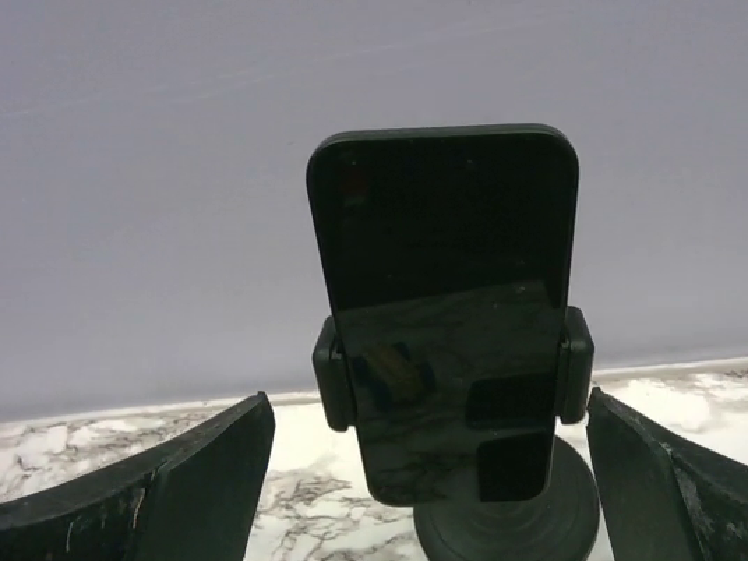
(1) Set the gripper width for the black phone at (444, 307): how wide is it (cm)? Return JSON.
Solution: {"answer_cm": 7.0}
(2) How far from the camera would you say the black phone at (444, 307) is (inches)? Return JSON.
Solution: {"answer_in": 6.4}
